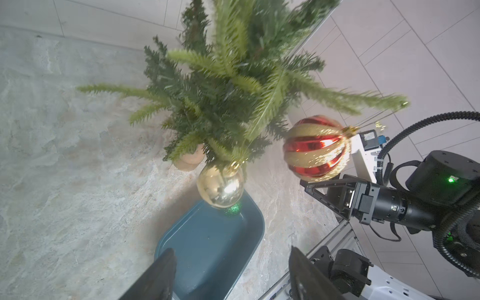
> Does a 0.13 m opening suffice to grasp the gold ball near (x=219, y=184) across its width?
Yep.
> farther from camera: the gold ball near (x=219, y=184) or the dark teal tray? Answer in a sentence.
Between the gold ball near (x=219, y=184) and the dark teal tray, the object deeper in the scene is the dark teal tray.
